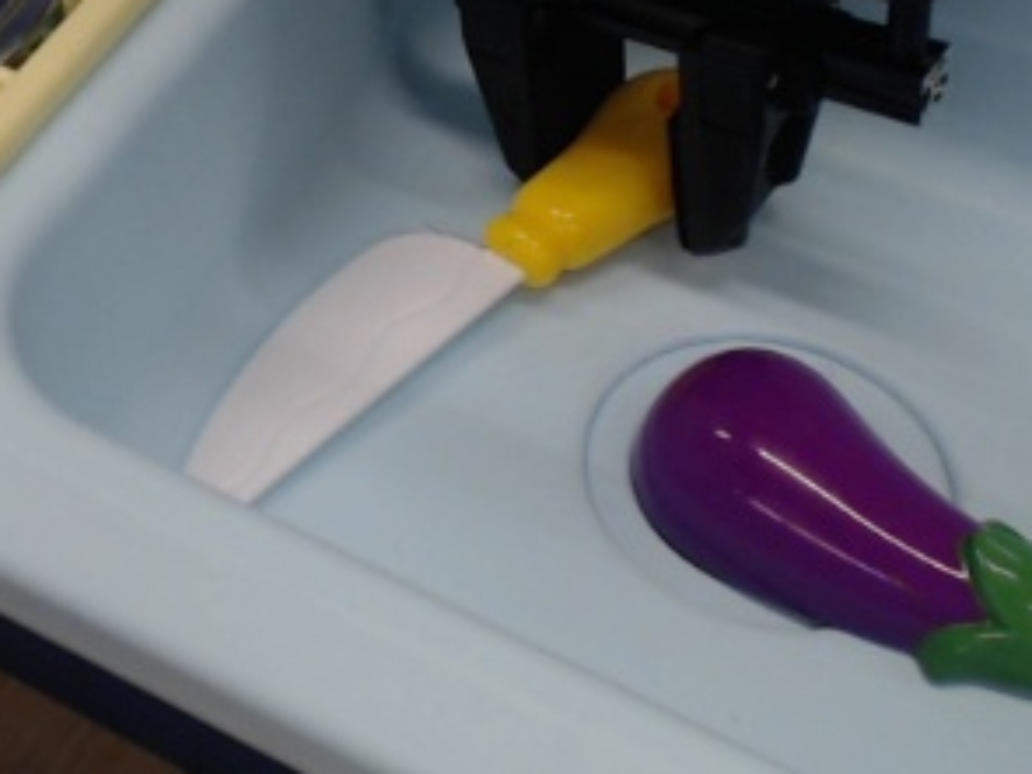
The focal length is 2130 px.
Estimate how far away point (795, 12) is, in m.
0.337
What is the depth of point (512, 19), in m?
0.365
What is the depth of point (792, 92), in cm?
34.6
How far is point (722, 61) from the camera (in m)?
0.341
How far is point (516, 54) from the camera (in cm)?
37.1
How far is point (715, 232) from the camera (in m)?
0.373
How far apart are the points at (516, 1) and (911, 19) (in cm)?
6.5
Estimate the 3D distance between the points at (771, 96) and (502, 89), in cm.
5.4
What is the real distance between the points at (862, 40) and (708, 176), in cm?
3.7
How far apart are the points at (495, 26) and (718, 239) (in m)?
0.055
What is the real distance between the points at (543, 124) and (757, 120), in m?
0.050
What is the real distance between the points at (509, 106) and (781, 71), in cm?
5.8
